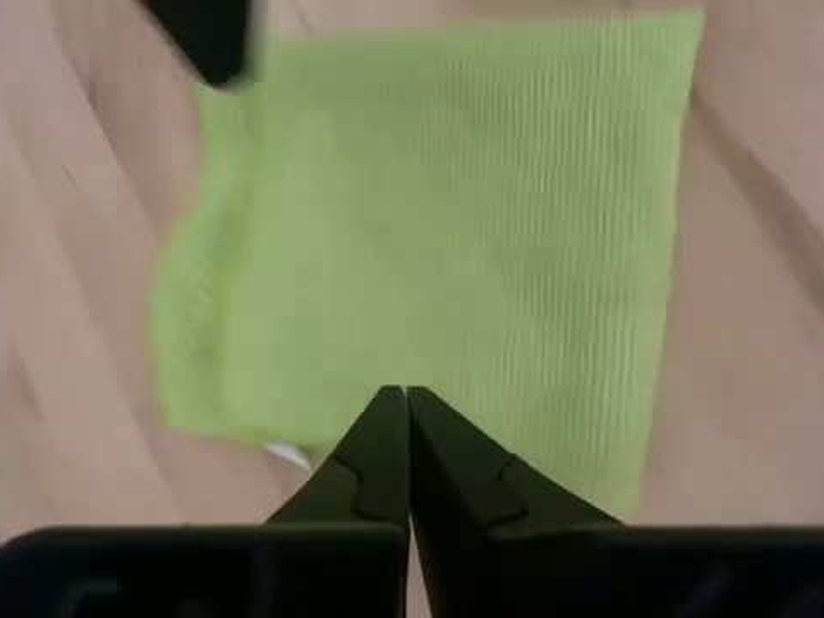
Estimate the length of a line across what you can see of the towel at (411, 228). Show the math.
Actual size ≈ 17.1 cm
Endpoints: (200, 200), (669, 264)
Size in pixels = sqrt((669 - 200)^2 + (264 - 200)^2) = 473 px
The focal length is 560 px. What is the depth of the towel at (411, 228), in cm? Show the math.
Depth = focal length * actual size / size in pixels = 560 * 17.1 / 473 = 20.2 cm
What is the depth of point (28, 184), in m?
0.259
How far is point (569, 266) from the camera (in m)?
0.175
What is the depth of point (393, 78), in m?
0.197
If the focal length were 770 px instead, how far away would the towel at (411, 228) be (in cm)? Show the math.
Depth = focal length * actual size / size in pixels = 770 * 17.1 / 473 = 27.8 cm
